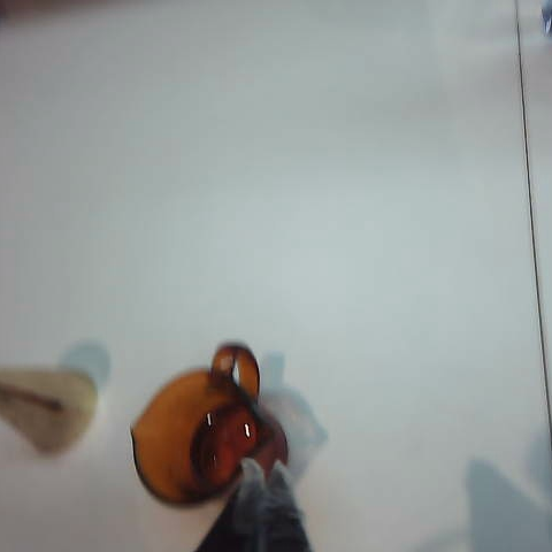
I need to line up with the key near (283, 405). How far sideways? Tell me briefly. No key in view, so I can't say.
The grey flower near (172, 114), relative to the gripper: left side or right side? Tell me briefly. This photo doesn't show any grey flower.
